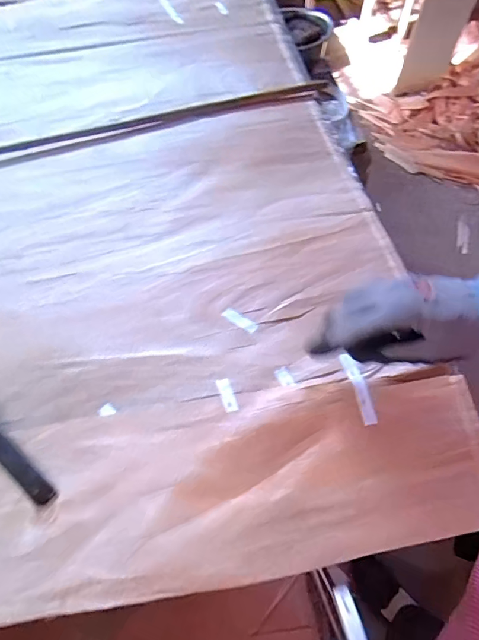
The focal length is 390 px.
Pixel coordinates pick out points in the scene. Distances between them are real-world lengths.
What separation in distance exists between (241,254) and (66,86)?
0.550 metres

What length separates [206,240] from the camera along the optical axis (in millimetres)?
528

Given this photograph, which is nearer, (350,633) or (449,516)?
(350,633)

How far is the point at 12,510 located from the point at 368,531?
13.73 inches

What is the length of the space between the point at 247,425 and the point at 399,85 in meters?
2.166

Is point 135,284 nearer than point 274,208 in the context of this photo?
Yes

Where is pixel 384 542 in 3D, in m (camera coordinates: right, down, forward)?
(0.135, 0.206, 0.359)

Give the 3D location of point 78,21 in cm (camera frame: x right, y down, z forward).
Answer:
(-35.6, -66.1, 85.6)

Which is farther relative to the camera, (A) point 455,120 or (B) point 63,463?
(A) point 455,120

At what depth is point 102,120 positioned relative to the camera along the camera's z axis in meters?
0.687

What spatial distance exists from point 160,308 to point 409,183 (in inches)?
60.12

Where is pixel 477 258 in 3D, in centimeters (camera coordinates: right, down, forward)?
(88.6, -22.8, 144.0)

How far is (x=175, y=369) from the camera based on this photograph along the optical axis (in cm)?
43.8

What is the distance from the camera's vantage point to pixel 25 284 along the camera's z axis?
1.655ft

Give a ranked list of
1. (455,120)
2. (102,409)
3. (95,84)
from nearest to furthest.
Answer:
1. (102,409)
2. (95,84)
3. (455,120)

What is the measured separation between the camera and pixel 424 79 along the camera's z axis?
74.51 inches

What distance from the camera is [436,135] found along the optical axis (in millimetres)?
1734

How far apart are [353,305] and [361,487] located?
0.587 ft

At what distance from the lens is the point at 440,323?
12.04 inches

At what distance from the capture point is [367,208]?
550mm

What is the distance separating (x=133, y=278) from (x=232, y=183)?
0.217 meters

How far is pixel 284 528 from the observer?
369mm

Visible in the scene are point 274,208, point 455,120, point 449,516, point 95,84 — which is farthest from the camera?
point 455,120
